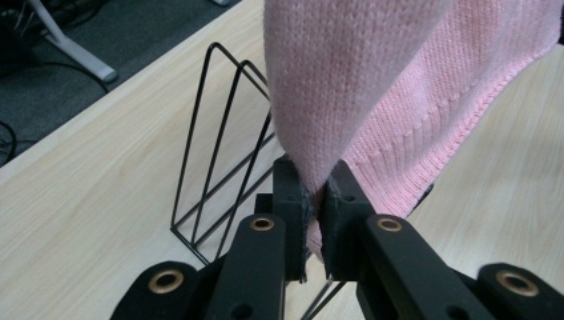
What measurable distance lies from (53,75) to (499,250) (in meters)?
1.840

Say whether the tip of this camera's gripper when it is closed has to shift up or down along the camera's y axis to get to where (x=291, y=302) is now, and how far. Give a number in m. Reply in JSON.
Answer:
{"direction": "down", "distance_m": 0.130}

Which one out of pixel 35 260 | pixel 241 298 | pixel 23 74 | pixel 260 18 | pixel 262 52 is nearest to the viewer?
pixel 241 298

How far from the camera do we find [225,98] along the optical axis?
405mm

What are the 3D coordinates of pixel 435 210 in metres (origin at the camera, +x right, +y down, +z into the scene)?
(0.176, 0.057, 0.330)

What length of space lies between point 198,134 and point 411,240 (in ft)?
1.123

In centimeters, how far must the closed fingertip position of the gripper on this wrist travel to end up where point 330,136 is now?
3.4

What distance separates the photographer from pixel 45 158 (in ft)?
1.146

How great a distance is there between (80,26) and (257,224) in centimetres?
205.2

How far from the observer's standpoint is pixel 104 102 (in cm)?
39.5

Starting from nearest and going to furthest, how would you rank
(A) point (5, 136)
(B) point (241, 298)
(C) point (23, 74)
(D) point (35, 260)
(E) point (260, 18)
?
1. (B) point (241, 298)
2. (D) point (35, 260)
3. (E) point (260, 18)
4. (A) point (5, 136)
5. (C) point (23, 74)

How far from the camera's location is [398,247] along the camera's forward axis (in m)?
0.061

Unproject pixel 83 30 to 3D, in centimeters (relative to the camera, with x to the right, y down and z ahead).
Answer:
(-110.7, -72.3, 159.3)

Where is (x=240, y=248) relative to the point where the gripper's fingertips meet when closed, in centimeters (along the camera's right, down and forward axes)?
(-1.9, 1.2, -5.0)

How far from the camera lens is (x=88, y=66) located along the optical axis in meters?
1.440

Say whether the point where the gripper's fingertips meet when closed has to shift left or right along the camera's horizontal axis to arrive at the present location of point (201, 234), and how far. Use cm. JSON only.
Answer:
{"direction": "left", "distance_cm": 9.6}

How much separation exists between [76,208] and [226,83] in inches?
9.58

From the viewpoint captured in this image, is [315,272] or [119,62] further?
[119,62]

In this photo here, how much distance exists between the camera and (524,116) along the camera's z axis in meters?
0.403

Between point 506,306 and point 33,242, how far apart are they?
0.395 meters

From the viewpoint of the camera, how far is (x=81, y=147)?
35.8 centimetres

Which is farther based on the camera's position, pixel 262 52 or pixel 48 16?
pixel 48 16

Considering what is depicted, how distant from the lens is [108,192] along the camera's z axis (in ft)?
1.082

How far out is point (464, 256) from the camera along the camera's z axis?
30.5cm

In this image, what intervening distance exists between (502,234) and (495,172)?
0.261 ft

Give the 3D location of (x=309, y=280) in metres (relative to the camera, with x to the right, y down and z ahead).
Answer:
(0.027, 0.121, 0.289)

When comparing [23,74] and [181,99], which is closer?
[181,99]
